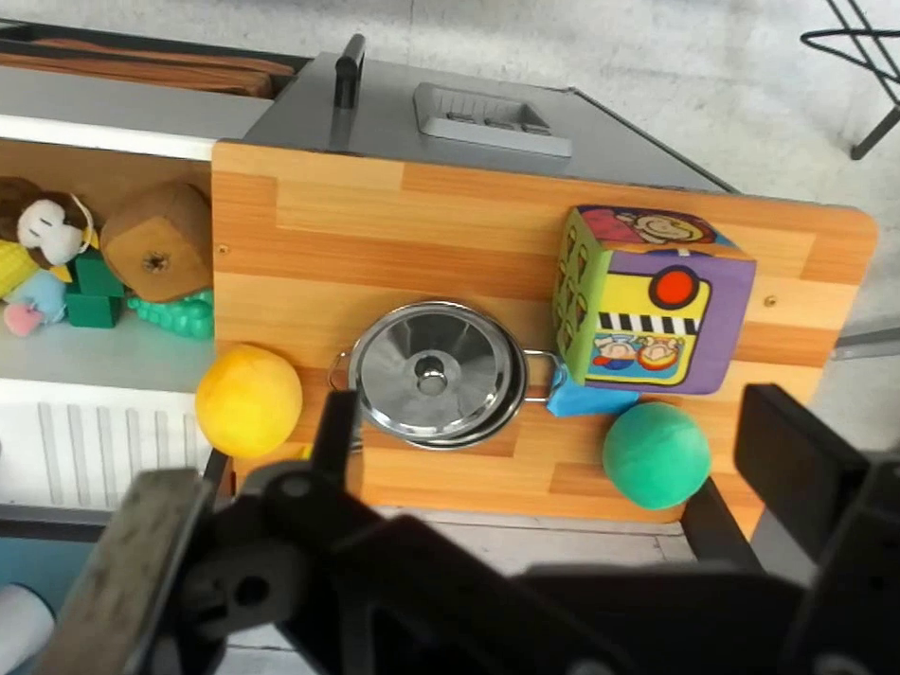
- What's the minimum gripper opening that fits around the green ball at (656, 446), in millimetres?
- Approximately 63 mm
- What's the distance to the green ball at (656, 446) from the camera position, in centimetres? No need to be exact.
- Approximately 42 cm
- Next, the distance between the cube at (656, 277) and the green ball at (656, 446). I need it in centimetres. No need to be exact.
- Approximately 12 cm
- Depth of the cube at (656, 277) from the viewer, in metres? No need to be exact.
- Approximately 0.35 m
